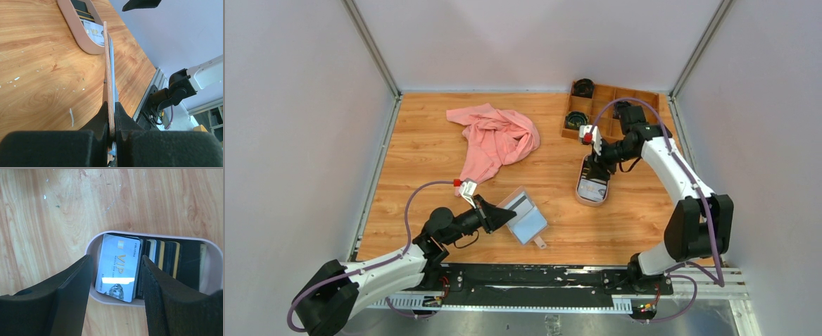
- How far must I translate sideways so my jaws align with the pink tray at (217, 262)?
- For the pink tray at (217, 262): 13.8 cm to the right.
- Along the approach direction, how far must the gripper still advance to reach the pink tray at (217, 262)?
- The pink tray at (217, 262) is 5.4 cm ahead.
